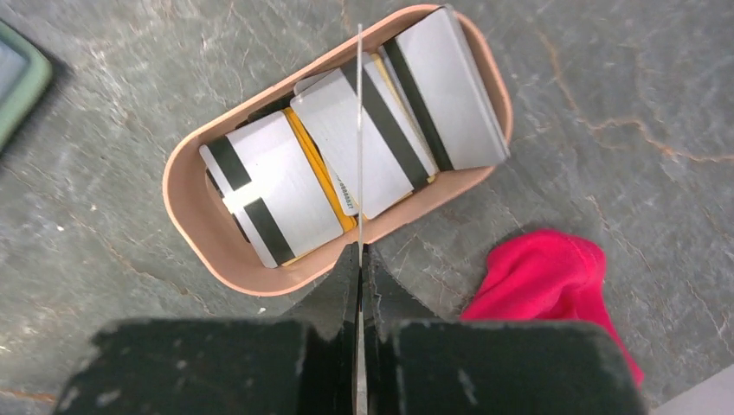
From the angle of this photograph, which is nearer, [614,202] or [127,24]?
[127,24]

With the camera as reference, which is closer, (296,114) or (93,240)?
(296,114)

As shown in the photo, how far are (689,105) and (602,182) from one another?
0.082 metres

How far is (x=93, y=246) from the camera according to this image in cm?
23.4

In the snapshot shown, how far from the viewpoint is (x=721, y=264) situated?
312 millimetres

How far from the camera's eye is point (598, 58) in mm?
251

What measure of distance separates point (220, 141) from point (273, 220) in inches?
2.20

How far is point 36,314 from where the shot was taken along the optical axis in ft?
0.787

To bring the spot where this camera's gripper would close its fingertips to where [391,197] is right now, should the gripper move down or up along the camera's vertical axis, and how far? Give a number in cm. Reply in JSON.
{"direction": "up", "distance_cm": 2.4}

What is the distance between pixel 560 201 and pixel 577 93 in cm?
7.7

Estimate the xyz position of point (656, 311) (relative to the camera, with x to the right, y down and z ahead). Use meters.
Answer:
(0.248, 0.088, 0.316)

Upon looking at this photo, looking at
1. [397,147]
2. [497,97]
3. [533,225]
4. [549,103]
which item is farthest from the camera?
[533,225]

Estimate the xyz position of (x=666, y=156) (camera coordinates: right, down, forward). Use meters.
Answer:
(0.226, -0.040, 0.278)

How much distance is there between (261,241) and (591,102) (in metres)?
0.243

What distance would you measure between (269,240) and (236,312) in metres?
0.064

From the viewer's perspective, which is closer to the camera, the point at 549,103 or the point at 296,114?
the point at 296,114

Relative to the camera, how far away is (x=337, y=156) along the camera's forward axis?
0.728 feet

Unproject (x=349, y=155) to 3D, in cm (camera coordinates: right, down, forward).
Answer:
(-0.9, -3.2, 22.4)

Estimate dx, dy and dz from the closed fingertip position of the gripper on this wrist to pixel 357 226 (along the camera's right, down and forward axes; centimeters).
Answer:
(-0.4, -0.5, 9.3)

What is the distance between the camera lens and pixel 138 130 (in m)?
0.222

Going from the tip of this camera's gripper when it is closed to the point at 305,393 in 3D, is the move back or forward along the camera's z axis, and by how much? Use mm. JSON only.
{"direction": "back", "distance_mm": 113}

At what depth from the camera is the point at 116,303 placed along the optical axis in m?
0.246

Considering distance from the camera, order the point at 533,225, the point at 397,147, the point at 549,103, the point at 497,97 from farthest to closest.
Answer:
the point at 533,225 → the point at 549,103 → the point at 397,147 → the point at 497,97

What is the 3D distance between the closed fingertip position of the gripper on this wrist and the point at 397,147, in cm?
9.9

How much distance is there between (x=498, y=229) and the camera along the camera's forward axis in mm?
273

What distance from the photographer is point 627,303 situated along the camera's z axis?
12.14 inches

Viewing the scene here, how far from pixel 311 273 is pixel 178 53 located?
14.9cm
